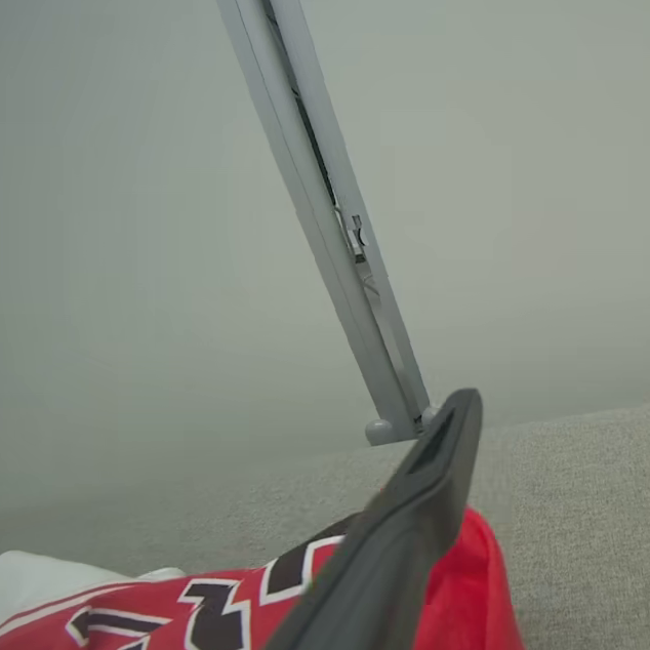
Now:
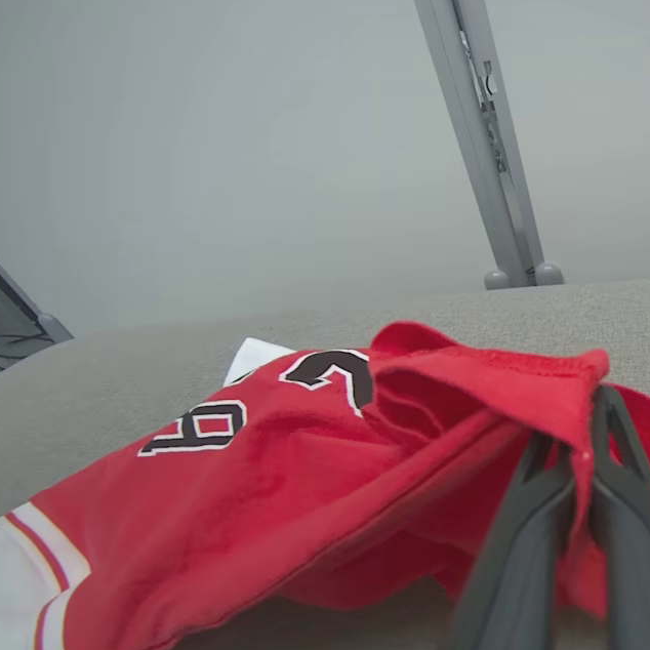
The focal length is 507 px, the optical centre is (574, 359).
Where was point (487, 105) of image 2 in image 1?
[360, 255]
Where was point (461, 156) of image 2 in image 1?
[334, 306]
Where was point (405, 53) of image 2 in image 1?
[270, 210]
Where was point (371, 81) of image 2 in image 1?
[233, 237]
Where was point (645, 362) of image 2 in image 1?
[510, 530]
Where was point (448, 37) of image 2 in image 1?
[315, 194]
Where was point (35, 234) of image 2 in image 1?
out of view
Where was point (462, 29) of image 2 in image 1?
[330, 186]
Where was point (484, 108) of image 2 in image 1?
[357, 258]
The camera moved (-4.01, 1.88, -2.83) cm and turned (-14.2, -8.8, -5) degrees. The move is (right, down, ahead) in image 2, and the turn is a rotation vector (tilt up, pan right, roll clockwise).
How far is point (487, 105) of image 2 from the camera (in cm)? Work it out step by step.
In image 1: (360, 255)
Lens distortion: small
With the camera's turn undone = (360, 255) rotated by (14.2, 8.8, 5) degrees = (448, 107)
Parallax in x = 448 - 487 = -39 px
Pixels from centre = 448 - 574 = -126 px
Depth = (focal length * move right - pixels from centre * move ahead) / parallax = (507 * (-4.01) - (-126) * (-2.83)) / (-39) = (-2033.07 - 356.58) / (-39) = -2389.65 / (-39) = 61.3 cm
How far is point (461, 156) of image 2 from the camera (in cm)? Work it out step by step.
In image 1: (334, 306)
Lens distortion: small
With the camera's turn undone = (334, 306) rotated by (14.2, 8.8, 5) degrees = (423, 162)
Parallax in x = 423 - 461 = -38 px
Pixels from centre = 423 - 574 = -151 px
Depth = (focal length * move right - pixels from centre * move ahead) / parallax = (507 * (-4.01) - (-151) * (-2.83)) / (-38) = (-2033.07 - 427.33) / (-38) = -2460.4 / (-38) = 64.7 cm
